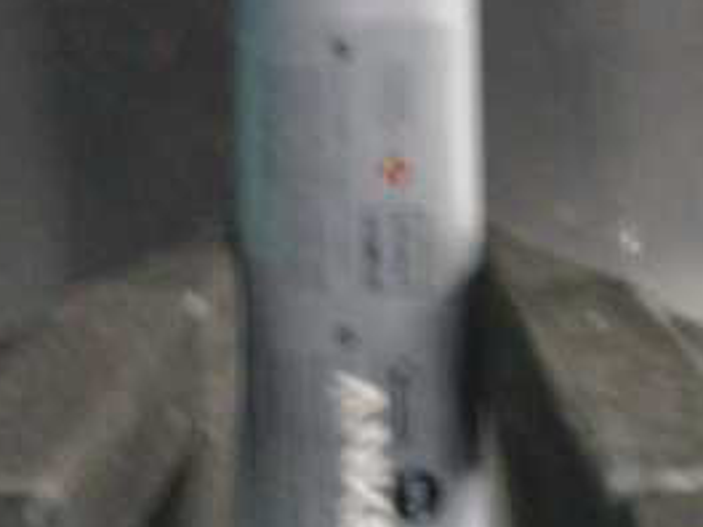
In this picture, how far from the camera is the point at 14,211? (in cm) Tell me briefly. About 24.4 centimeters from the camera.
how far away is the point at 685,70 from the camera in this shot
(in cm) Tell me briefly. Approximately 23.5 centimeters.
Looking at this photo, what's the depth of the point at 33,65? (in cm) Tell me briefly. That's 24.3 centimeters.
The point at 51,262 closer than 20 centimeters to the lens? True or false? False.
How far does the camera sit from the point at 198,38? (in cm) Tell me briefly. That's 24.1 centimeters.
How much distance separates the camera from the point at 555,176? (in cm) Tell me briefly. Somewhere near 23.7 centimeters.
